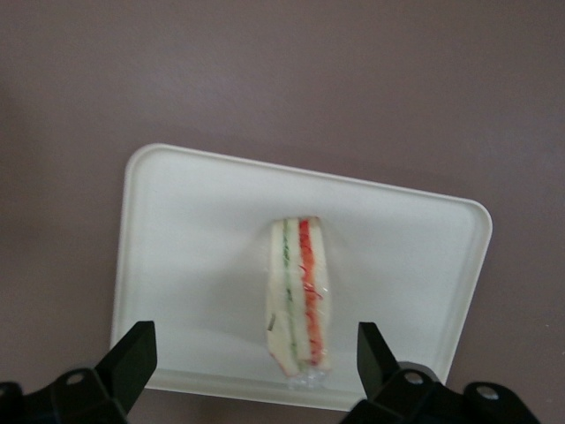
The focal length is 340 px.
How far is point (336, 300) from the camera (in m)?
0.38
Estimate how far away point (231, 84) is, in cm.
32.7
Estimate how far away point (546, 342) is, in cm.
40.3
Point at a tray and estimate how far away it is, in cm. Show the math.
Location: (407, 249)
Endpoints: (118, 259), (464, 321)
Size in the image = sqrt((464 - 118)^2 + (321 - 259)^2) = 352 px
Real size: about 38.7 cm
Depth = focal length * real size / size in the image = 340 * 38.7 / 352 = 37.4 cm
